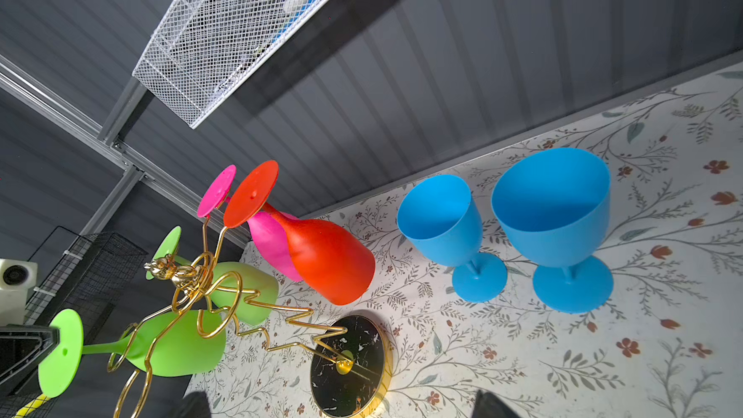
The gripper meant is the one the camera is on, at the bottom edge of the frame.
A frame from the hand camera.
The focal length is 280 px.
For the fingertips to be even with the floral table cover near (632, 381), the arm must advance 12.1 centimeters.
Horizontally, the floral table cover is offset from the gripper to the right.
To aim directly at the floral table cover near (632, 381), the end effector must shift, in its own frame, down.
